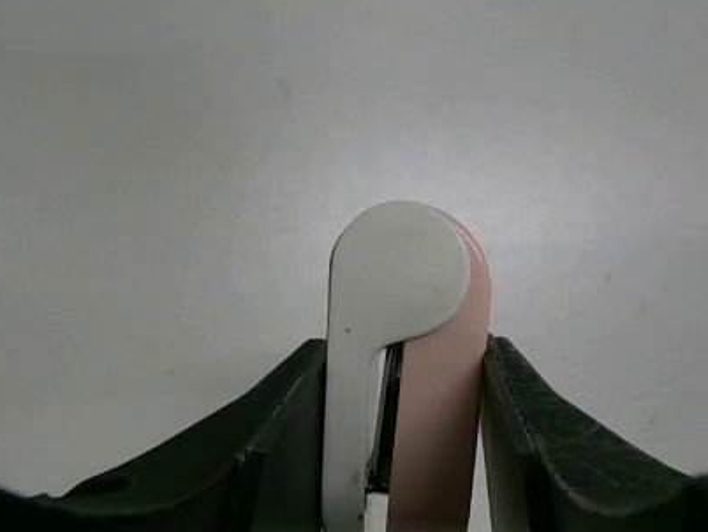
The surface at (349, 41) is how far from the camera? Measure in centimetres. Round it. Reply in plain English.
Looking through the camera, the surface at (349, 41) is about 28 cm away.
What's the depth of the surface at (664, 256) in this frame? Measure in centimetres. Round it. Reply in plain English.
The depth of the surface at (664, 256) is 28 cm.
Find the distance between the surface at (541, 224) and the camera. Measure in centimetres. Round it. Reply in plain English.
In this image, the depth of the surface at (541, 224) is roughly 27 cm.
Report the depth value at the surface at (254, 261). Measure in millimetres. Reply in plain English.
The surface at (254, 261) appears at a camera distance of 259 mm.
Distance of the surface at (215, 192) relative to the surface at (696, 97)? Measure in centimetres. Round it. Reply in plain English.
Taking depth into account, the surface at (696, 97) and the surface at (215, 192) are 21 cm apart.
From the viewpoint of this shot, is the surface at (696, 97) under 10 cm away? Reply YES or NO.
NO.
